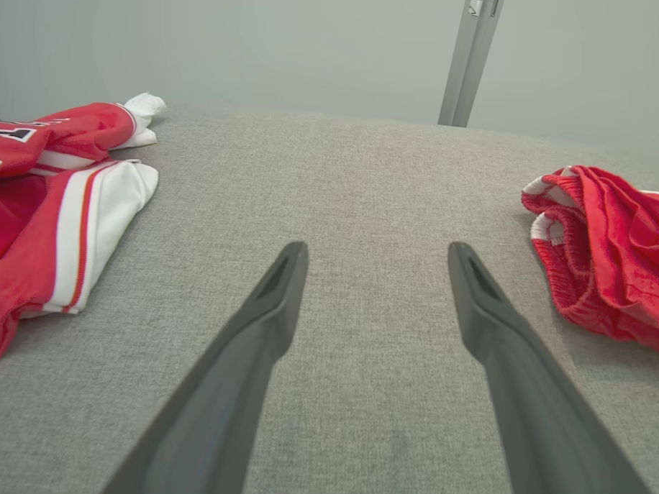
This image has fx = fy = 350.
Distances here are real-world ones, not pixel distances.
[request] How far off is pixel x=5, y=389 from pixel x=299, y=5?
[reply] I get 67.0cm.
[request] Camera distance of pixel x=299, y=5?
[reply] About 60.9cm from the camera.
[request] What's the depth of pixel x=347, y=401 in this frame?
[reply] Close to 16.5cm.
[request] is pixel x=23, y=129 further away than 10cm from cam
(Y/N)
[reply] Y
